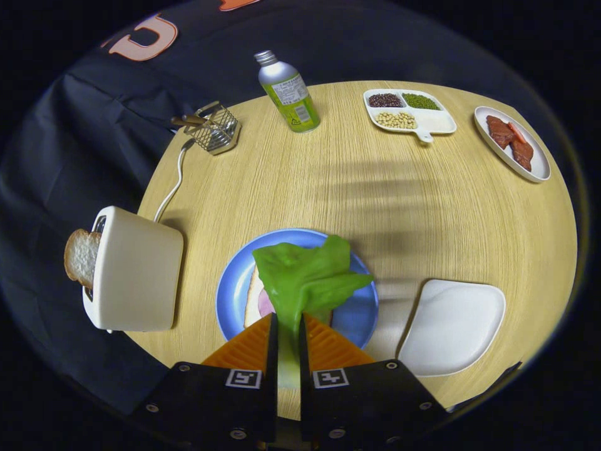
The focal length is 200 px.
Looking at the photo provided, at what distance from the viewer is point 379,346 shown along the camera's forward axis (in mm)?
189

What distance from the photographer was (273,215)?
303 millimetres

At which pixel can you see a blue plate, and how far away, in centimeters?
(362,314), 19.4 centimeters

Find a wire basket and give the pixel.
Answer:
(213, 128)

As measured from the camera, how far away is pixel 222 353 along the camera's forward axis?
0.081m

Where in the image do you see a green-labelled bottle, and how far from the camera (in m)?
(288,93), 0.248 m

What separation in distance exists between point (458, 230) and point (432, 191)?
6.8 cm

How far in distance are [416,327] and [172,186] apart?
0.580m

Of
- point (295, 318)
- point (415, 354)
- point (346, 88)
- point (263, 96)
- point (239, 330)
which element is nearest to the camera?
point (295, 318)

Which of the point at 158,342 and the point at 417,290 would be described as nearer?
the point at 417,290

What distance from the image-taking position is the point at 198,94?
59.4 cm

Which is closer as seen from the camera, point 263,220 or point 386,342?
point 386,342

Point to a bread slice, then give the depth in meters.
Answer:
[252,299], 0.232 meters

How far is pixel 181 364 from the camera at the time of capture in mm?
58

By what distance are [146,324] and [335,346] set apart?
1.046 feet

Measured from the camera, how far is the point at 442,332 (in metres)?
0.157

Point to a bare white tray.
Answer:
(453, 326)

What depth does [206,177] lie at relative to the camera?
39.7 centimetres

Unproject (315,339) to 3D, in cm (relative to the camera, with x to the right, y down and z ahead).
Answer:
(1.0, 7.5, 10.1)

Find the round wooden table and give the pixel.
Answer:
(383, 188)

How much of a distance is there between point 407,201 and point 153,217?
54.7 cm

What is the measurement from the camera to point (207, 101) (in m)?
0.650

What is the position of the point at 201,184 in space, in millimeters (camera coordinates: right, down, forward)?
(-208, -103, 395)
